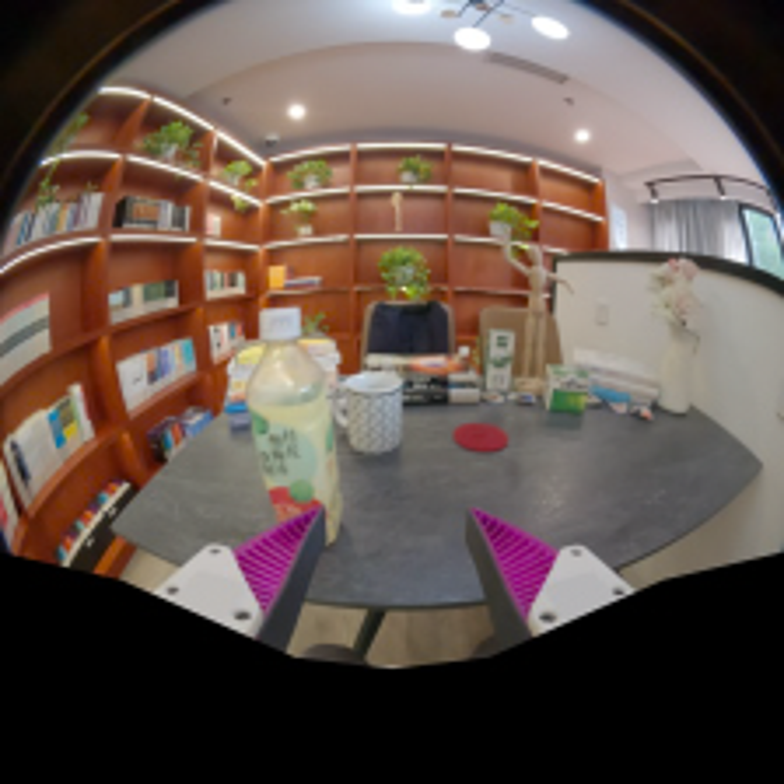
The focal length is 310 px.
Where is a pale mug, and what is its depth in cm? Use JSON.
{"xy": [372, 411], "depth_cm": 39.6}
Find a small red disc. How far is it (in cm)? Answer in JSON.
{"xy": [481, 435], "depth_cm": 46.0}
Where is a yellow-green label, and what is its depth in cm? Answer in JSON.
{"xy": [295, 418], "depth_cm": 20.3}
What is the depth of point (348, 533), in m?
0.28
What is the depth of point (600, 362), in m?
0.60
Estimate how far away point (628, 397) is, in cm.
54.0
